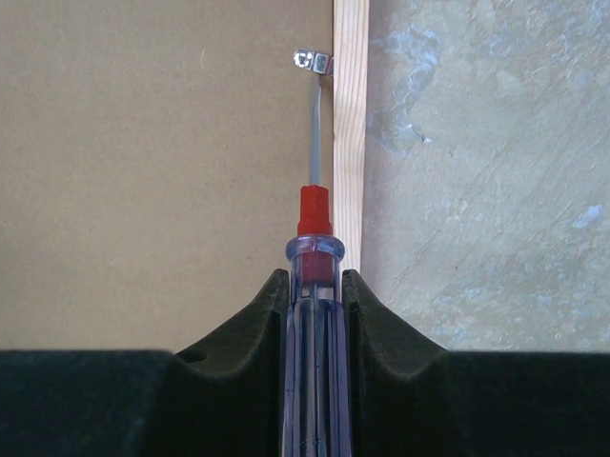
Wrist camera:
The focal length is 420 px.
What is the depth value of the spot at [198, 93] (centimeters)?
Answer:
20.3
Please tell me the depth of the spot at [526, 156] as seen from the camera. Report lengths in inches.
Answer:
7.8
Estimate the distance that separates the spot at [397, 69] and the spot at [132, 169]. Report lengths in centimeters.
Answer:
14.5
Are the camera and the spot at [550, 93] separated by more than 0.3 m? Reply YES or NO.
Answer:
NO
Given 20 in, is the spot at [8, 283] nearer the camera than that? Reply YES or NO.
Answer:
YES
